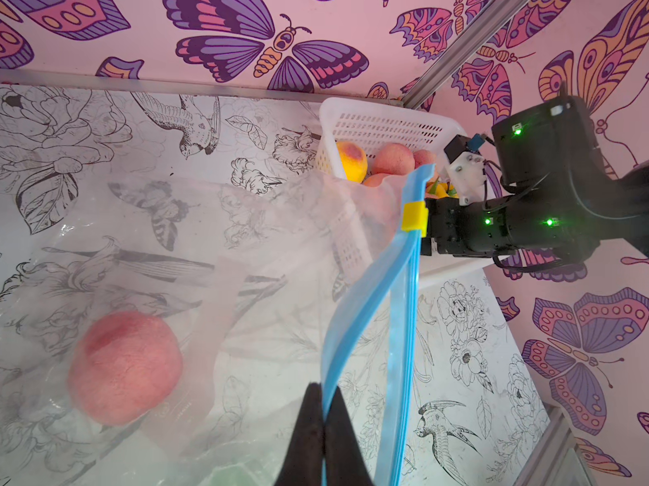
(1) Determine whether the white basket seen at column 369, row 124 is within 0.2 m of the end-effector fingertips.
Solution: No
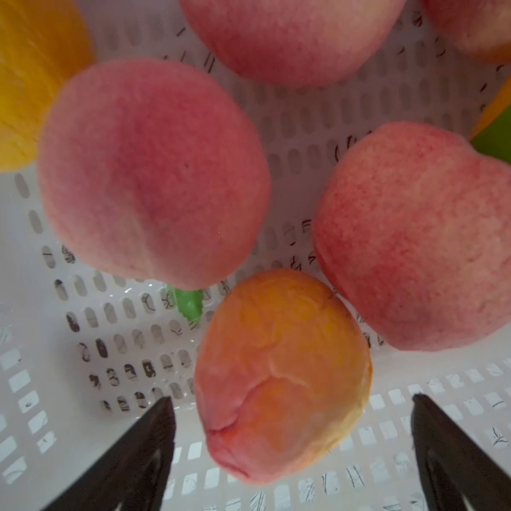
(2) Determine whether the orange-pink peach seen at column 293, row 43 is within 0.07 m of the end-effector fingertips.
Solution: No
